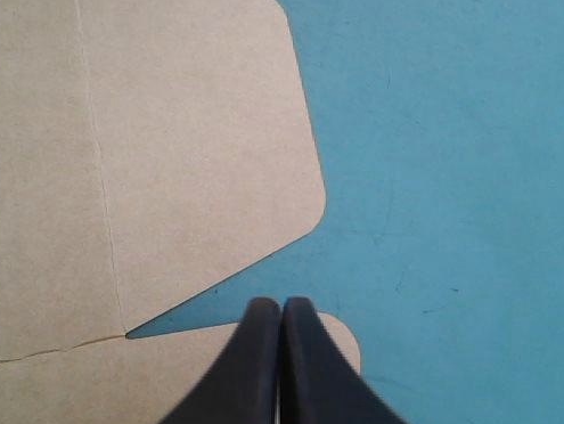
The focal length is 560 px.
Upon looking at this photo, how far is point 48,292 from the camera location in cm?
22.8

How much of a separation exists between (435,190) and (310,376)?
206 mm

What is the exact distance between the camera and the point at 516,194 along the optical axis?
28.7cm

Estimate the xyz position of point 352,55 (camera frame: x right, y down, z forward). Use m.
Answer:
(0.036, -0.080, 0.284)

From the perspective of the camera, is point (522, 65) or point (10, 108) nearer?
point (10, 108)

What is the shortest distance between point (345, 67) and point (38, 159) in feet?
0.496

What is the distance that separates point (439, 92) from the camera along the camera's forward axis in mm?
290

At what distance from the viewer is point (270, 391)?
87 millimetres

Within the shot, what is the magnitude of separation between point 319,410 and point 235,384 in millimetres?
14

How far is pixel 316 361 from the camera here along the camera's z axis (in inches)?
3.64

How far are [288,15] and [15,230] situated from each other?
163 mm

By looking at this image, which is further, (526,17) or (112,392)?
(526,17)

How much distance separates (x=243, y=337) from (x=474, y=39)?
25.6 cm

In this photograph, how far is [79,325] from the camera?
0.228 metres

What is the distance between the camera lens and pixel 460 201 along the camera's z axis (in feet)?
0.917

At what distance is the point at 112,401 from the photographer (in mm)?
225

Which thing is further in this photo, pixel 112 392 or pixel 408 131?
pixel 408 131

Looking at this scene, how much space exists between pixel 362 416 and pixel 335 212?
189 mm

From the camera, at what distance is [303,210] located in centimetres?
26.0

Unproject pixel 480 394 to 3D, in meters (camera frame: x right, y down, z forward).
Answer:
(0.089, 0.082, 0.261)

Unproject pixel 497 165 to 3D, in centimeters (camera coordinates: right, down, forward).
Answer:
(10.9, -2.4, 28.8)
